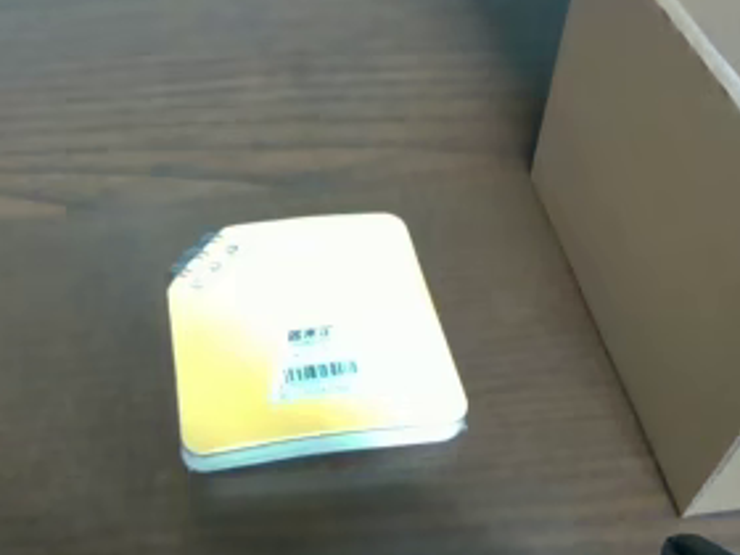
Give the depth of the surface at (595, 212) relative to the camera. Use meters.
It's roughly 0.27 meters from the lens.
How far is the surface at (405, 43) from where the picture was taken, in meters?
Somewhere near 0.38 meters.
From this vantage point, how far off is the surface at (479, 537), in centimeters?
The surface at (479, 537) sits about 23 centimeters away.
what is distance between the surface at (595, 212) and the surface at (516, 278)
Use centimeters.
About 4 centimeters, straight-line.
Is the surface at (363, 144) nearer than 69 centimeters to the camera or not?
yes
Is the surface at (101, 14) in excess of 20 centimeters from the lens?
yes
